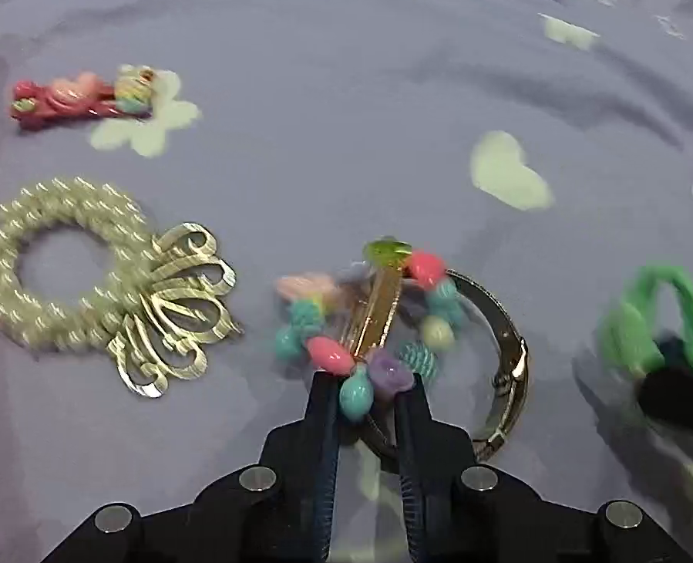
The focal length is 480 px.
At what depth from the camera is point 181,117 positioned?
0.162 metres

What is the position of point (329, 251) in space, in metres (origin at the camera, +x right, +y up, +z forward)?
(-0.005, 0.010, 0.152)

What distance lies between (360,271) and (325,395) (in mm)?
51

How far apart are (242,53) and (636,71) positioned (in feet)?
0.771

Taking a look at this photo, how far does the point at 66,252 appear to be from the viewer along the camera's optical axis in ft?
0.432

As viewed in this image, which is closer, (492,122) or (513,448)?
(513,448)

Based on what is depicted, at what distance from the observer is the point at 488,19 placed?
227 mm

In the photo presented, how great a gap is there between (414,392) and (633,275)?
124 mm

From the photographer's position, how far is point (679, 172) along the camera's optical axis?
0.220 m

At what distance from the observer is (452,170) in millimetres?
179

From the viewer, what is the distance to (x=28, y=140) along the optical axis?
146 mm

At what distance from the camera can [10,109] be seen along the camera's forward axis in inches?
5.88

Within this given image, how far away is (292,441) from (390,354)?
4.0 centimetres

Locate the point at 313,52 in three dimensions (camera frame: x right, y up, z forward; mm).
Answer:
(-15, 98, 189)

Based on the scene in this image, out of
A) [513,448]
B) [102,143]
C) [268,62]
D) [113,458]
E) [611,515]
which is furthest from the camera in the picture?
[268,62]

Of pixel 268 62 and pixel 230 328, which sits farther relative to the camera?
pixel 268 62

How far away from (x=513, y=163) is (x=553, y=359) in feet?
0.285

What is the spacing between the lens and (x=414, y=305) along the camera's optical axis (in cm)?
14.0

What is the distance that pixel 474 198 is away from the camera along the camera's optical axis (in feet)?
0.577

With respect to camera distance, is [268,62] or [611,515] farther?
[268,62]

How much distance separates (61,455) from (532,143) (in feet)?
0.705

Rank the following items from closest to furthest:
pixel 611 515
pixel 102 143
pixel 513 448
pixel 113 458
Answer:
pixel 611 515
pixel 113 458
pixel 513 448
pixel 102 143

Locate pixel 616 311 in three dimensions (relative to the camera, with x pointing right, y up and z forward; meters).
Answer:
(0.078, -0.009, 0.122)
